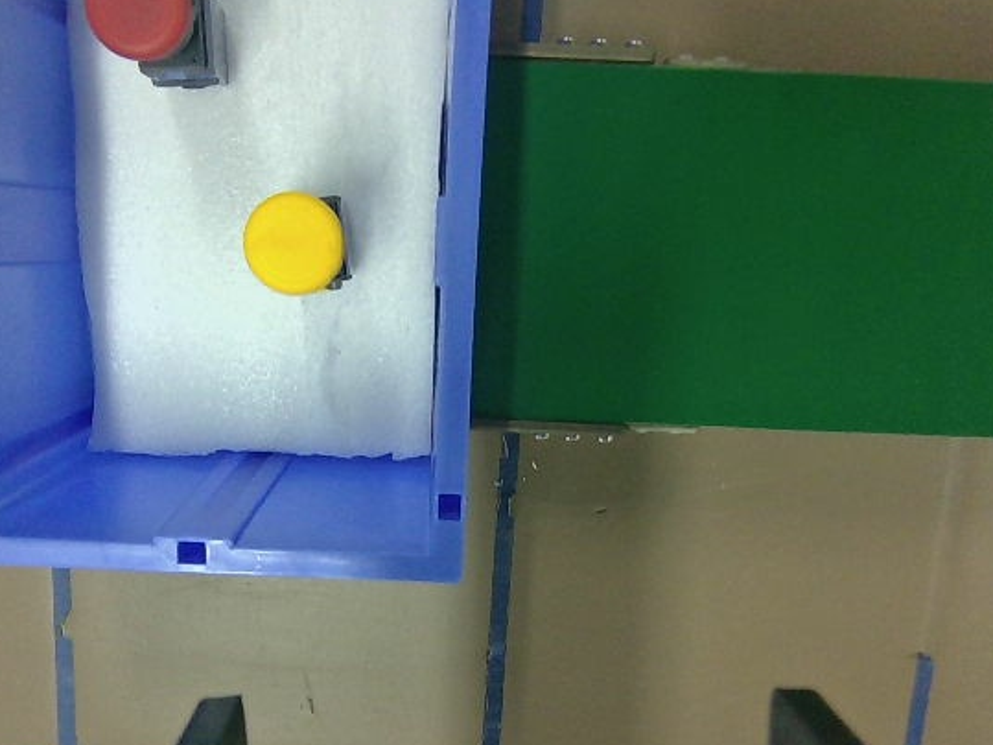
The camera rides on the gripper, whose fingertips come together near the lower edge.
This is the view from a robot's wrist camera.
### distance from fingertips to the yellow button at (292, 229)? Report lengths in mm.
214 millimeters away.

